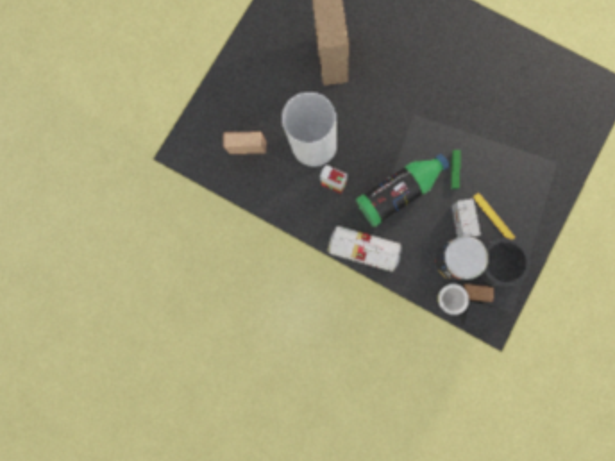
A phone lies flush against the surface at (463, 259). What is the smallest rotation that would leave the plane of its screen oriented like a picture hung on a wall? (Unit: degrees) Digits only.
90

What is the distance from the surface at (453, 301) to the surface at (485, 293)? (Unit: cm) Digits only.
6.3

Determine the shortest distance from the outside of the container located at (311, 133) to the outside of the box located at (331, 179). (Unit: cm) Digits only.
2.4

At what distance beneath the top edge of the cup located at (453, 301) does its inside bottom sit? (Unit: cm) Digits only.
6.5

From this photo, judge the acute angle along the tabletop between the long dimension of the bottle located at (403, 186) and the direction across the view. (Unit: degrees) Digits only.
33

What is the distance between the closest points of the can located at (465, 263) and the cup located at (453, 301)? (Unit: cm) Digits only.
1.3

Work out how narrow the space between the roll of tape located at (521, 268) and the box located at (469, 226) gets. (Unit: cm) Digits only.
2.4

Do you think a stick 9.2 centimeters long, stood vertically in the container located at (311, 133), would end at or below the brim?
Yes

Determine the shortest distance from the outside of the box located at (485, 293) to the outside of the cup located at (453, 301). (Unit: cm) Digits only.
1.4

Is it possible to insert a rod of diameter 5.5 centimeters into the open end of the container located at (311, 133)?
Yes

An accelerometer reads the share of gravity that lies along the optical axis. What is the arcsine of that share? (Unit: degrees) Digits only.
82

